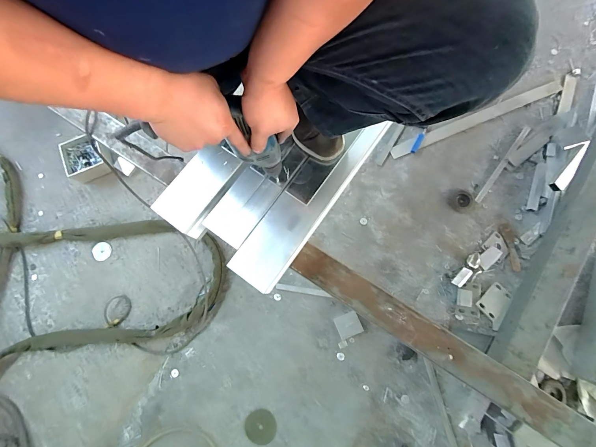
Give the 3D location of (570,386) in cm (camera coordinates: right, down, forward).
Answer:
(99.2, 59.2, 107.7)

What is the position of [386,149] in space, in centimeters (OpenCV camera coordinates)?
(37.8, -31.5, 126.8)

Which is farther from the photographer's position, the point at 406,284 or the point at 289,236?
the point at 406,284

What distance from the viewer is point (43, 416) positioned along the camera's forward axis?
1.084m

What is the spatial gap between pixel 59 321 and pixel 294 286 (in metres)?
0.938

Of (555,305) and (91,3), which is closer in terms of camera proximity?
(91,3)

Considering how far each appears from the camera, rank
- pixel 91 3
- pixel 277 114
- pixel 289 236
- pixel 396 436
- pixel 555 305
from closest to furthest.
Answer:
pixel 91 3
pixel 277 114
pixel 289 236
pixel 555 305
pixel 396 436

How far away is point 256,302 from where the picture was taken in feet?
3.769

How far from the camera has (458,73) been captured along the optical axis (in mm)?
306

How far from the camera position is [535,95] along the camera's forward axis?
4.364 ft

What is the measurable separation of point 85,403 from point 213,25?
4.500 feet

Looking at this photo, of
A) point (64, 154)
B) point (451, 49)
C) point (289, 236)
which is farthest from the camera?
point (64, 154)

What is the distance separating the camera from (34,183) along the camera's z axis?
4.289 ft

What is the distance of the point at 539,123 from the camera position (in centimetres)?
125.5

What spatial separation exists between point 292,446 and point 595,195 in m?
1.244

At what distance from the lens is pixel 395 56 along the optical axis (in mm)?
322

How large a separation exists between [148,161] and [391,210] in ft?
2.950

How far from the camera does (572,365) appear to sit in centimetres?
109.5

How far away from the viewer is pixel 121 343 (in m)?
1.126

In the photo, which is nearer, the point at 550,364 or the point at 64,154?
the point at 550,364

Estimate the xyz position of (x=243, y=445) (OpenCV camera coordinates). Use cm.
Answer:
(-19.2, 78.9, 105.0)

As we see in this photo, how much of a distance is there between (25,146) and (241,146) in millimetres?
1488

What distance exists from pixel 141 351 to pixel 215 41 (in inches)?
46.20
